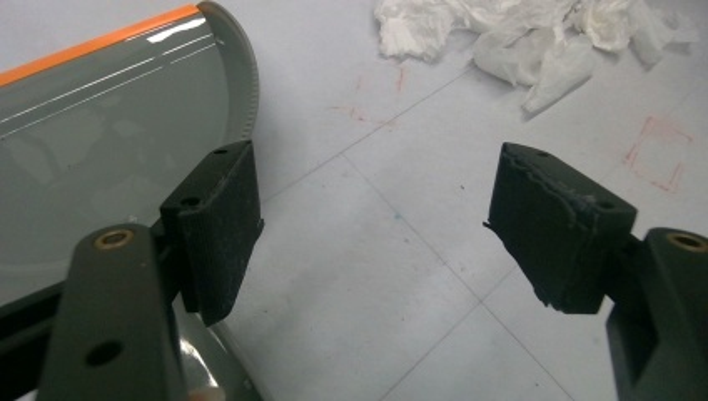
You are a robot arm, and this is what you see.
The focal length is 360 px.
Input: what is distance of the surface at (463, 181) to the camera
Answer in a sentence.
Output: Its depth is about 6.9 inches.
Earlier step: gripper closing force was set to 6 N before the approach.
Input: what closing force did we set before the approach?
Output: The closing force was set to 6 N.
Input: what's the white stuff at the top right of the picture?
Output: crumpled tissues or thin paper
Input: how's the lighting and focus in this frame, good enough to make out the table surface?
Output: Yes, the light is a bit dull and the image slightly soft, but the lines on the surface are still visible.
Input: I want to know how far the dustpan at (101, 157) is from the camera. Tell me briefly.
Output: Looks like 6.6 inches.
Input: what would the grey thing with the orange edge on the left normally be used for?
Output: looks like a dustpan, for collecting swept-up debris
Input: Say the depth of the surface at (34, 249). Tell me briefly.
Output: Close to 5.8 inches.
